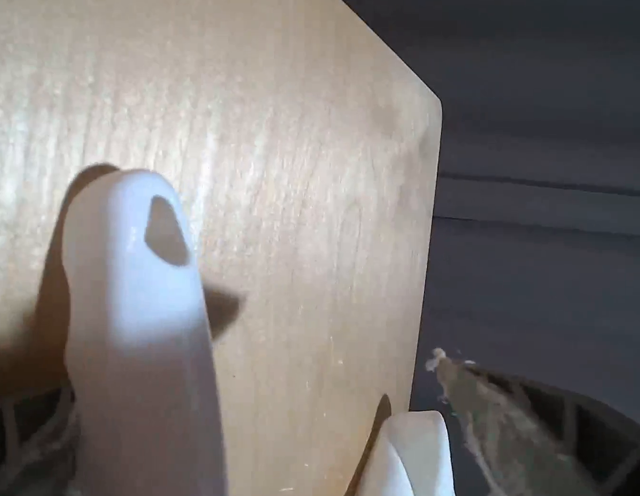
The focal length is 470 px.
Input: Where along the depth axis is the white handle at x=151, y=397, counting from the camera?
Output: 84 millimeters
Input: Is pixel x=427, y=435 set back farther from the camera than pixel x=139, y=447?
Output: Yes
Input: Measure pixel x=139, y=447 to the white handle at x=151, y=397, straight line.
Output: 9 millimeters
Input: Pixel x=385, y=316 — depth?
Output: 322 millimeters
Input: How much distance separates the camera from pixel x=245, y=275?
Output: 158 millimeters
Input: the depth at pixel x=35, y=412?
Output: 77 millimeters
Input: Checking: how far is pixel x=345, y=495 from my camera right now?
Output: 296 millimeters
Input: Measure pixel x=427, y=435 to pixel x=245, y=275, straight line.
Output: 219 millimeters
